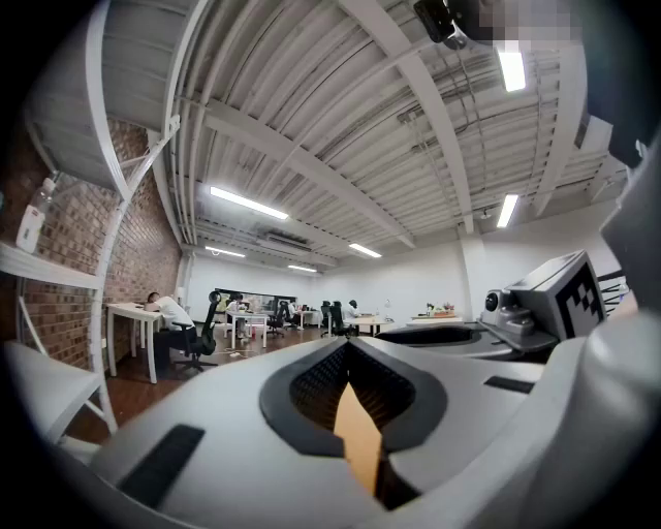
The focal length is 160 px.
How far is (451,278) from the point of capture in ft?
10.94

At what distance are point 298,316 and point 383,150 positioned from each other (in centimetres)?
529.9

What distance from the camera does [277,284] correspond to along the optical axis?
5.03 m

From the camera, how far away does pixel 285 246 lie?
12.994 feet

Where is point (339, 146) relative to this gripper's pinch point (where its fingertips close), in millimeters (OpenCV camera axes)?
(3, -1479, 1538)

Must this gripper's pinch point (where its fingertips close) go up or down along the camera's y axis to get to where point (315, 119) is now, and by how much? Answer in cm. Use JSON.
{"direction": "up", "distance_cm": 156.9}

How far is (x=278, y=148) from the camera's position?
1.41 meters

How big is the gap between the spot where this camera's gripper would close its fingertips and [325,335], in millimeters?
4706

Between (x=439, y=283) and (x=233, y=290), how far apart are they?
5.75 meters

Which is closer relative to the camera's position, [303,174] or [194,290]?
[303,174]

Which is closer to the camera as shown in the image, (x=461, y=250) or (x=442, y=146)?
(x=442, y=146)

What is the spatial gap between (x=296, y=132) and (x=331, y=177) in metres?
0.71

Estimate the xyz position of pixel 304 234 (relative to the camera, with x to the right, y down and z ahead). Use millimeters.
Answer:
(-781, -648, 3476)

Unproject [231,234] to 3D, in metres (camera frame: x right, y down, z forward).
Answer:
(-2.772, -0.737, 3.556)

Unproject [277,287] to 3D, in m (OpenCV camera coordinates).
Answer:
(-2.067, 0.866, 5.026)

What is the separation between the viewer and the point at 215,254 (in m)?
3.72

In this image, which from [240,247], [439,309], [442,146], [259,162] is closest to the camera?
[442,146]

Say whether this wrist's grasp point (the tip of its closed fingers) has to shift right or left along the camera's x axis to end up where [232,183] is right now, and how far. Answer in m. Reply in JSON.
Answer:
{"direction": "left", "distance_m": 1.761}

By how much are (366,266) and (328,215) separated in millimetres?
2392

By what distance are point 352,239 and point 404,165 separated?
8.487 feet

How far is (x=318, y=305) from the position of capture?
17.825 ft

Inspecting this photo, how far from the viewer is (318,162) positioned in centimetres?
180.3

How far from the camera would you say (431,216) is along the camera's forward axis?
3.05m

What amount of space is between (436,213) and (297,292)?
4.74 meters

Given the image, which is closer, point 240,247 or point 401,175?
point 401,175

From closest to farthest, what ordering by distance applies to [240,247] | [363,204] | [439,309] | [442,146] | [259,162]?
1. [442,146]
2. [259,162]
3. [363,204]
4. [439,309]
5. [240,247]

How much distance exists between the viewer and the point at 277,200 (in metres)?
2.68
